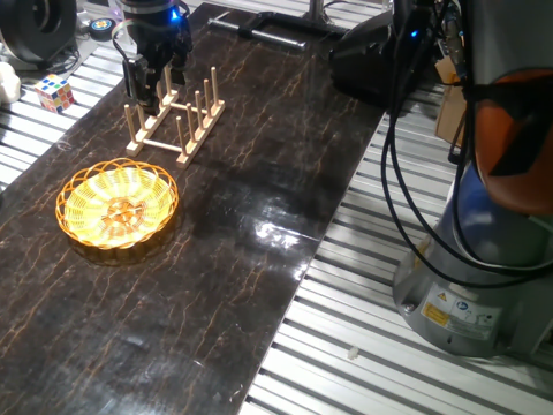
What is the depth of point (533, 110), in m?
0.46
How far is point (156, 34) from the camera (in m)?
0.71
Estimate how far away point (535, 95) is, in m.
0.46
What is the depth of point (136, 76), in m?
0.72
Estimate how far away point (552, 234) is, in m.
0.51
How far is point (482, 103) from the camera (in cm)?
49.8
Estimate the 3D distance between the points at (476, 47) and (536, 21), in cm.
6.2
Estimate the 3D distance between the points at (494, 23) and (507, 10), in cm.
1.6
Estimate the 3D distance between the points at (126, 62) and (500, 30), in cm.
46.0
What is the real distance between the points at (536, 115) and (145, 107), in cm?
51.1
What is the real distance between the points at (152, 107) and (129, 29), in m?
0.12
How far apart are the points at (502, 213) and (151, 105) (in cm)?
49.2
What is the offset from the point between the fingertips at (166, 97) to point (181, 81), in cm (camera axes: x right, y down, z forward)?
2.1, -3.1, 2.3
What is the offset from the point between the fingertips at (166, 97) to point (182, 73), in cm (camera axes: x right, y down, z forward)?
2.4, -4.0, 0.9
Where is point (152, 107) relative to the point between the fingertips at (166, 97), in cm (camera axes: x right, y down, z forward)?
-1.5, 2.4, -4.4
